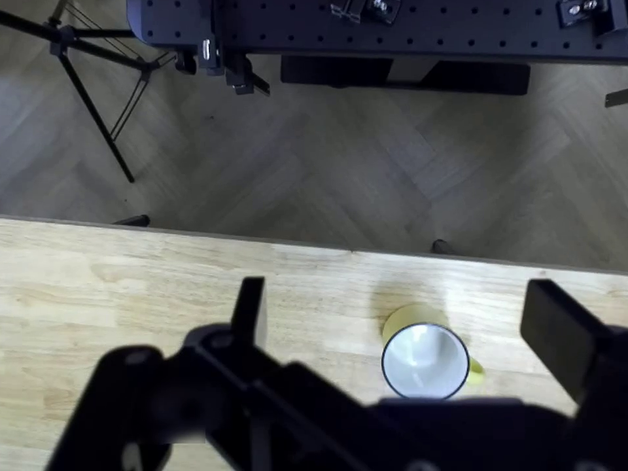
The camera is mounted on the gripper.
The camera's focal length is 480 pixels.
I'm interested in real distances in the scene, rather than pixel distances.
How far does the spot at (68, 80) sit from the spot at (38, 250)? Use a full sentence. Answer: The spot at (38, 250) and the spot at (68, 80) sit about 33.6in from each other.
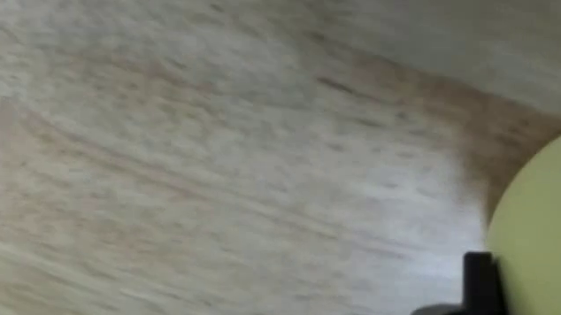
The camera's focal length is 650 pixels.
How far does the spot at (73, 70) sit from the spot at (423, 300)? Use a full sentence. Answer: The spot at (423, 300) and the spot at (73, 70) sit about 5.2in from each other.
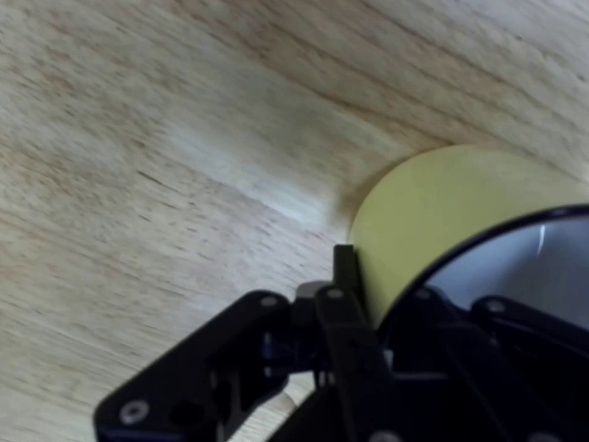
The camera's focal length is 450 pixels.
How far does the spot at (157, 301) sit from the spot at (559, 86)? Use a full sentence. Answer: The spot at (559, 86) and the spot at (157, 301) sit about 7.5in from each other.
